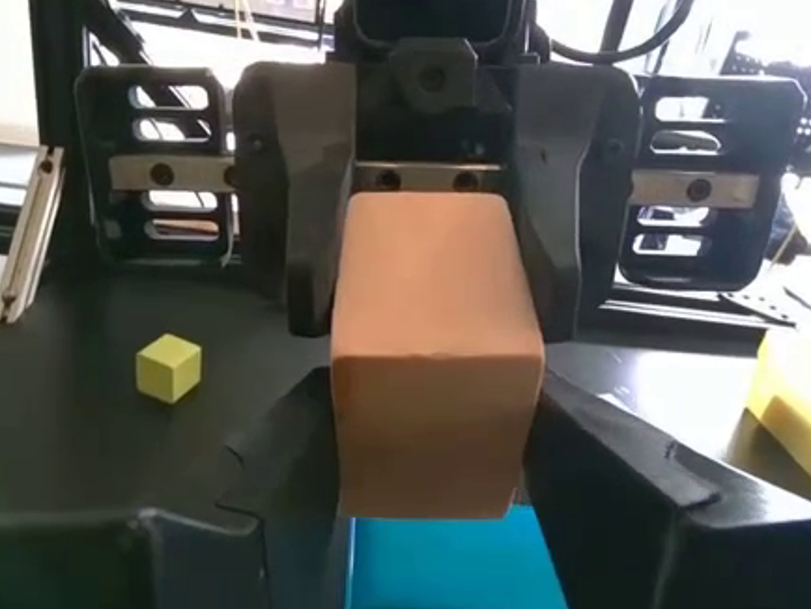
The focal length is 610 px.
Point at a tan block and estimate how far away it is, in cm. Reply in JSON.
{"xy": [436, 354], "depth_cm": 8.6}
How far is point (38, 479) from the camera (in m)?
0.330
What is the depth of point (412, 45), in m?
0.159
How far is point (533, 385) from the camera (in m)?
0.088
